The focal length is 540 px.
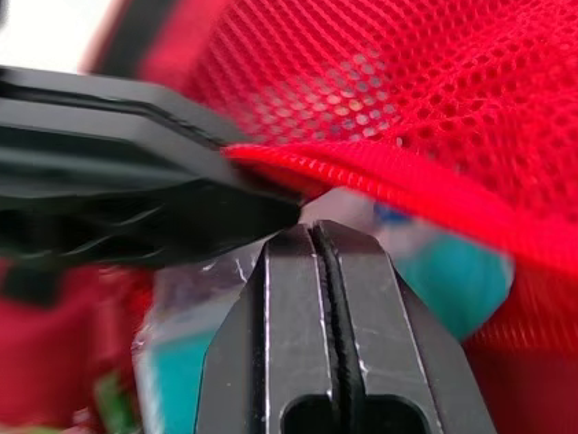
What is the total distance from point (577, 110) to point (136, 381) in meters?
0.11

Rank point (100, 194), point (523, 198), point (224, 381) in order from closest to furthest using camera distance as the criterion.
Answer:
1. point (224, 381)
2. point (100, 194)
3. point (523, 198)

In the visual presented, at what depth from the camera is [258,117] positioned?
0.15 meters

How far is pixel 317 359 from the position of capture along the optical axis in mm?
62

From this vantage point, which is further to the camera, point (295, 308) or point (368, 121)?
point (368, 121)

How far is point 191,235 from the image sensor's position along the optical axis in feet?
0.31

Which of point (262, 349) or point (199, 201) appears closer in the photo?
point (262, 349)

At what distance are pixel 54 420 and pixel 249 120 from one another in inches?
3.52

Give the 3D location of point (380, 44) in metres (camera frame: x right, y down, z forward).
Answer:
(0.025, -0.047, 0.147)

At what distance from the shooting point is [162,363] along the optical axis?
0.11 metres

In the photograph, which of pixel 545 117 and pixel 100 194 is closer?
pixel 100 194

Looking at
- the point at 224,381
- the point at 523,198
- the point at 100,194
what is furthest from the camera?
the point at 523,198

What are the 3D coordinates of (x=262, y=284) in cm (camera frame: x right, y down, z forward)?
(-0.4, 1.0, 7.8)

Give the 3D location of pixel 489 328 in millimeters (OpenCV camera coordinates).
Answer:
(37, 21, 102)

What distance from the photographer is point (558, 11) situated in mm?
136

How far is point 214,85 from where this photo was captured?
157mm

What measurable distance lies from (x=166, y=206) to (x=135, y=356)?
42 millimetres

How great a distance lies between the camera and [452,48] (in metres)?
0.15

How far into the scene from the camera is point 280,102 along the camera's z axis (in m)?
0.15

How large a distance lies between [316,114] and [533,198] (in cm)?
6.0

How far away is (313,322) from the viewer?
0.219ft

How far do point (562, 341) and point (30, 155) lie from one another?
0.314 ft
